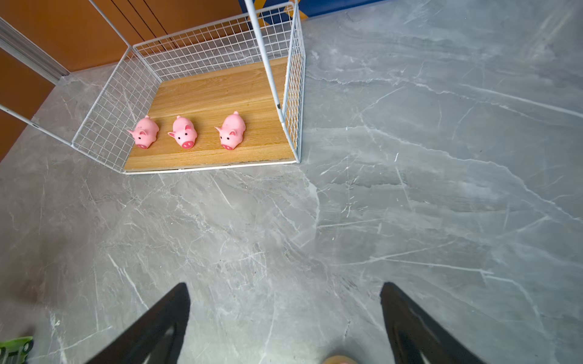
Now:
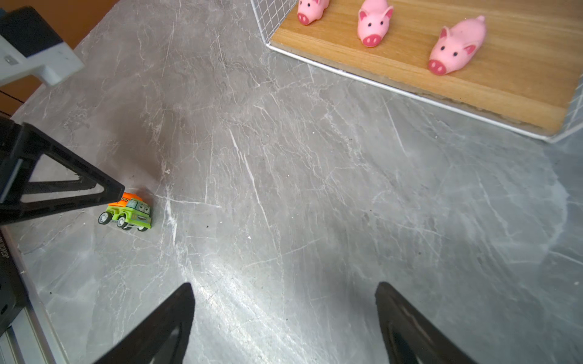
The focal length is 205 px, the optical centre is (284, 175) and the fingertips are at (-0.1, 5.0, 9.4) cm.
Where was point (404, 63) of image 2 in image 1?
[212, 149]
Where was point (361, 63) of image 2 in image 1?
[188, 160]
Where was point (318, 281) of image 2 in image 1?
[198, 337]
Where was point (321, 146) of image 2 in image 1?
[179, 231]
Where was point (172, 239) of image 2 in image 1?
out of view
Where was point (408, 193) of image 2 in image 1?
[239, 234]
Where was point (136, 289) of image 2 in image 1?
out of view
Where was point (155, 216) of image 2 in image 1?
out of view
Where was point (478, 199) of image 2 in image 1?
[277, 215]
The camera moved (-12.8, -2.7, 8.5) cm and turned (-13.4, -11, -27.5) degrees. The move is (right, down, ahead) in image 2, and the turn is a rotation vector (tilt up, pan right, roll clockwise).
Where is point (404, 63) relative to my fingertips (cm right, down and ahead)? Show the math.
Match in image 1: (212, 149)
Lens distortion: small
With the camera's turn undone = (212, 149) rotated by (13.4, 11, 27.5) degrees = (281, 79)
Disparity in x = 281 - 404 = -123 px
Pixels from centre = 281 - 284 = -3 px
Depth = (focal length · move right - pixels from centre · move ahead) / disparity = (205 · (-12.8) - (-3) · 8.5) / (-123) = (-2624 - (-25.5)) / (-123) = -2598.5 / (-123) = 21.1 cm
Right of the camera ≈ 12.4 cm
Down from the camera ≈ -10.9 cm
Offset = (right, down, depth) - fingertips = (12.4, -10.9, 21.1) - (-0.1, 5.0, 9.4) = (12.5, -15.9, 11.7) cm
Between the fingers? no
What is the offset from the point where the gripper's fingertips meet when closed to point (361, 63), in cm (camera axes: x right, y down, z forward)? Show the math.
Match in image 1: (188, 160)
Lens distortion: small
With the camera's turn undone = (188, 160) rotated by (13.4, 11, 27.5) degrees = (255, 80)
Disparity in x = 255 - 361 = -106 px
Pixels from centre = 255 - 284 = -29 px
Depth = (focal length · move right - pixels from centre · move ahead) / disparity = (205 · (-12.8) - (-29) · 8.5) / (-106) = (-2624 - (-246.5)) / (-106) = -2377.5 / (-106) = 22.4 cm
Right of the camera ≈ 8.5 cm
Down from the camera ≈ -11.5 cm
Offset = (right, down, depth) - fingertips = (8.5, -11.5, 22.4) - (-0.1, 5.0, 9.4) = (8.6, -16.5, 13.0) cm
Between the fingers? no
